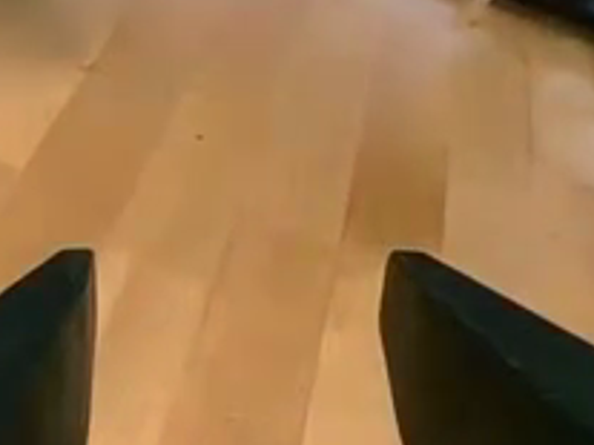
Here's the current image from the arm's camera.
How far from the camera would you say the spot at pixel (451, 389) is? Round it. 9 centimeters
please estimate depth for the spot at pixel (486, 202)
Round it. 49 centimeters
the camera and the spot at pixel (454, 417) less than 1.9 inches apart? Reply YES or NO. NO
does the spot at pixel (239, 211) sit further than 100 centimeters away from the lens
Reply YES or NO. NO
